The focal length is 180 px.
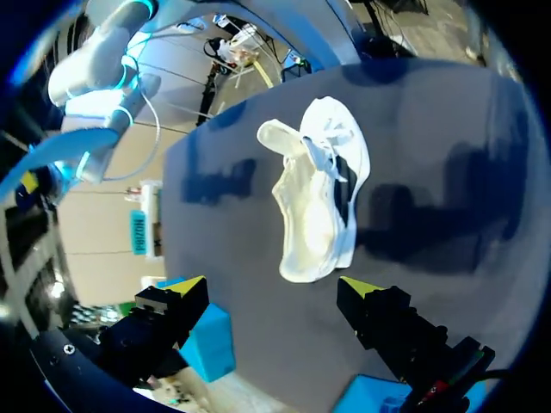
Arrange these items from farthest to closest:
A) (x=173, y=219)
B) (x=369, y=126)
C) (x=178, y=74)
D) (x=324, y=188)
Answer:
1. (x=178, y=74)
2. (x=173, y=219)
3. (x=369, y=126)
4. (x=324, y=188)

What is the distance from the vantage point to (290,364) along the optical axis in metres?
0.34

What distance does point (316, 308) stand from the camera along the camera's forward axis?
1.024ft

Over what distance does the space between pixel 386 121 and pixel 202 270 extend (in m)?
0.66

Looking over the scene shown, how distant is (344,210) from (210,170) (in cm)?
44.8

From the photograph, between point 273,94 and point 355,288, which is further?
point 273,94

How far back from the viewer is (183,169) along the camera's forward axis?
27.05 inches

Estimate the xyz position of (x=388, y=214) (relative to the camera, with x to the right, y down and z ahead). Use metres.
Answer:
(0.175, 0.006, 0.238)

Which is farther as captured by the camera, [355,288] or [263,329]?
[263,329]

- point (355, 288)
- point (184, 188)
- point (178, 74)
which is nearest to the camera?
point (355, 288)

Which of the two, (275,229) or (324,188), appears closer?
(324,188)

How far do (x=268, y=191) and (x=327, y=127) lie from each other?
0.20 metres

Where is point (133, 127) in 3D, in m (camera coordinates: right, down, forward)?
(-1.542, -0.915, 1.404)

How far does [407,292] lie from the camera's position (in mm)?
208

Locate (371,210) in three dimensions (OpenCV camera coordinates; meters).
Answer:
(0.153, -0.001, 0.257)

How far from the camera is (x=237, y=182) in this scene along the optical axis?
1.498 ft

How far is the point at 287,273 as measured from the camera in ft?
0.69

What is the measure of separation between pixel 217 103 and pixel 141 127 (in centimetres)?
99.6

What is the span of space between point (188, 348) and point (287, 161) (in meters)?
0.83

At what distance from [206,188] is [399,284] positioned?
569 millimetres

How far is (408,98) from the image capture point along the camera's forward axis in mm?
199

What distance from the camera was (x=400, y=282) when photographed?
218 millimetres

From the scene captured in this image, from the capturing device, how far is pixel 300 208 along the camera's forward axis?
0.855 feet
